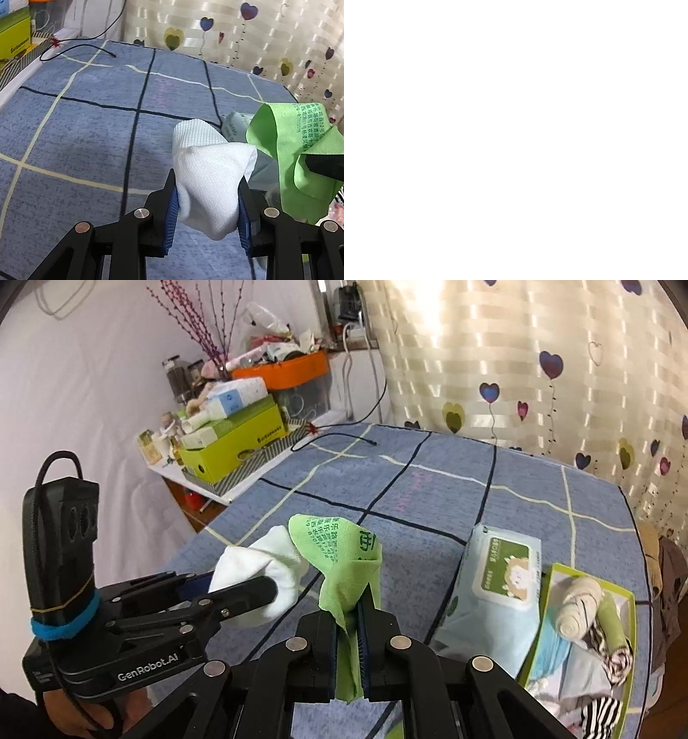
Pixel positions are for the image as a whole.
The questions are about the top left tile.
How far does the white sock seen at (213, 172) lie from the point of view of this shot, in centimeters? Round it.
Its depth is about 10 cm.
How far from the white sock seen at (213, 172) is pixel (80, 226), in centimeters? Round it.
About 7 cm.
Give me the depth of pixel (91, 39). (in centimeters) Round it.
Around 53 cm.
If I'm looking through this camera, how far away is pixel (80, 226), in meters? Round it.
Its depth is about 0.07 m.
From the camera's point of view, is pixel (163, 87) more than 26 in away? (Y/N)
N
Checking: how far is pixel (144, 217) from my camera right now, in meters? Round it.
I'd estimate 0.08 m.
